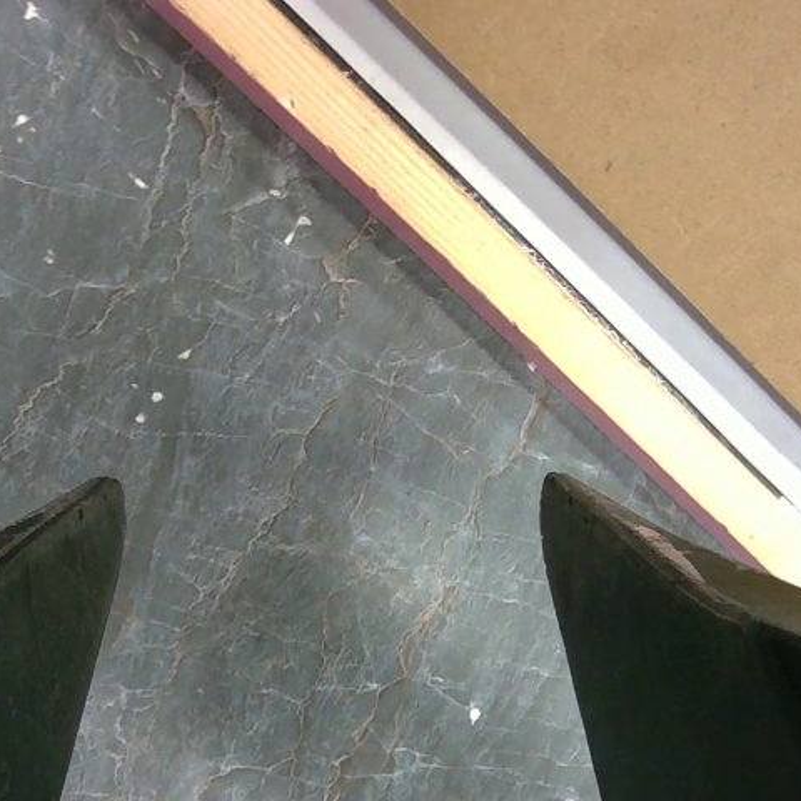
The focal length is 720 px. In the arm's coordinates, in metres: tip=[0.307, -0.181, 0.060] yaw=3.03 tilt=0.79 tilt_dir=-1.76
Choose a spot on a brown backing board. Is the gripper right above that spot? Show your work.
Brown backing board: pixel (791, 137)
Where the gripper would land: (317, 452)
Error right in the image ≈ 0.109 m
Error up in the image ≈ 0.077 m
Image right, in the arm's axes = (cos(yaw), sin(yaw)) = (cos(3.03), sin(3.03)) = (-0.994, 0.111)
Image up, in the arm's axes = (-sin(yaw), cos(yaw)) = (-0.111, -0.994)
Move = error right × image right + error up × image up = 0.109 × (-0.994, 0.111) + 0.077 × (-0.111, -0.994) = (-0.117, -0.064) m
New position = tip + move = (0.307, -0.181) + (-0.117, -0.064) = (0.190, -0.245) m
Distance to move = √((-0.117)² + (-0.064)²) = 0.133 m
Lined up (within 0.02 m)? 0.133 ≥ 0.02, so no
